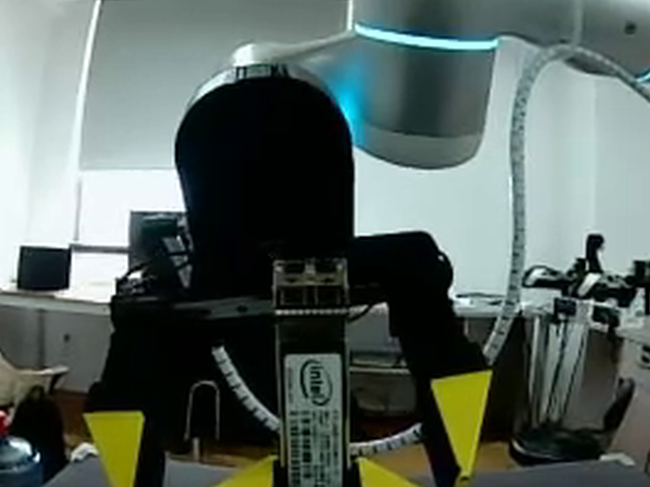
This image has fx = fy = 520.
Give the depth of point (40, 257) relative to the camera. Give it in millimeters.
Roughly 2420 mm.
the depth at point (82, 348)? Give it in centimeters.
Roughly 295.7 cm.
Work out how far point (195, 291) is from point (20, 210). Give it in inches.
Roughly 125.7 in.
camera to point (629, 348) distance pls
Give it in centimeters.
Roughly 176.1 cm.
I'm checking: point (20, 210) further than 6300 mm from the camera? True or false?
False.
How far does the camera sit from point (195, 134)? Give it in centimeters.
Roughly 18.6 cm.
